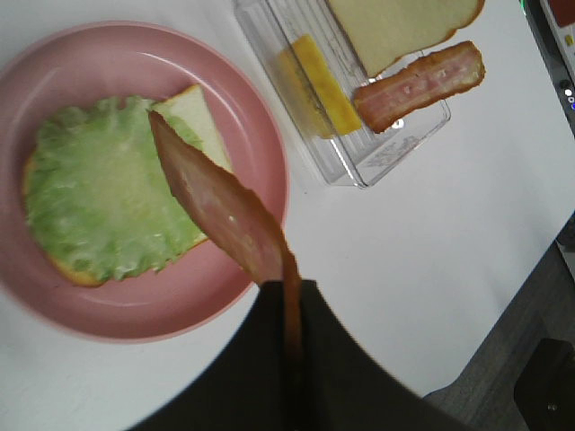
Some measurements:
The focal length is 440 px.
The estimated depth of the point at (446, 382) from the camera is 46 cm.
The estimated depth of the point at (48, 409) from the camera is 28 cm.
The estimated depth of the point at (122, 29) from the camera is 29 cm.
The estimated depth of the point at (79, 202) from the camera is 27 cm.
